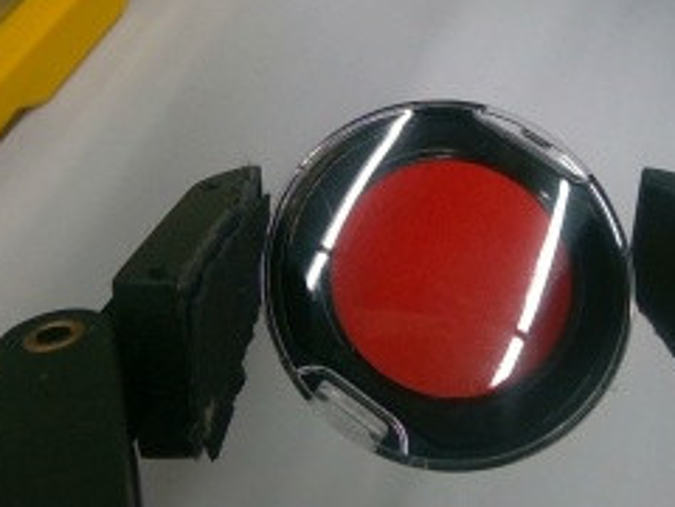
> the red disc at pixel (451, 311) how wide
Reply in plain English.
3.3 centimeters wide.
